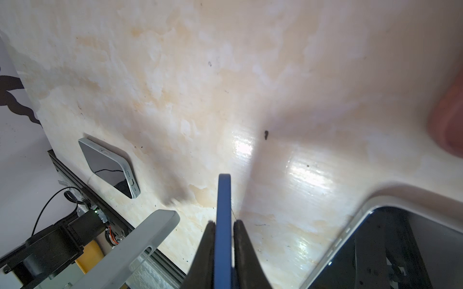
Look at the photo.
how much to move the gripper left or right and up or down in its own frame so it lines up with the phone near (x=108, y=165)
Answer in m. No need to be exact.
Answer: 0.19 to the left; 0.07 down
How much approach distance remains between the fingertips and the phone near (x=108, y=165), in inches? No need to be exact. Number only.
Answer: 6
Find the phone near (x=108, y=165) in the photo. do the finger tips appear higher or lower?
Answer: lower
